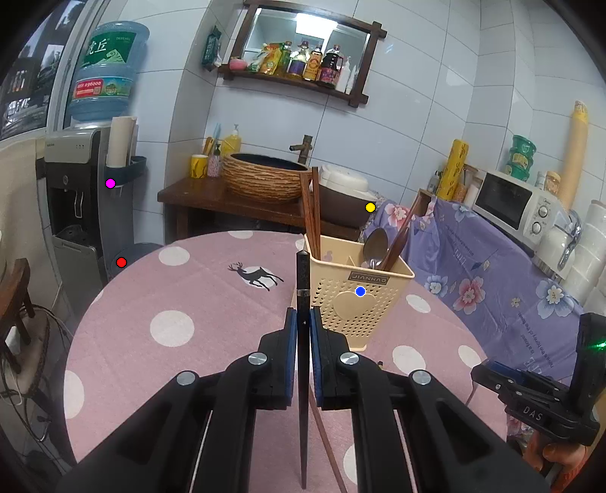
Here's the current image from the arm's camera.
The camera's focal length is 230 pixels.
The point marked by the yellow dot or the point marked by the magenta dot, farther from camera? the point marked by the yellow dot
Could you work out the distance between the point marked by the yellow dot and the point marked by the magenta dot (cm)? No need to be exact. about 93 centimeters
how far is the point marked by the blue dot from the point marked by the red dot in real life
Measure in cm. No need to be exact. about 89 centimeters
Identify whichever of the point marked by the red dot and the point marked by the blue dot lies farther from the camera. the point marked by the red dot
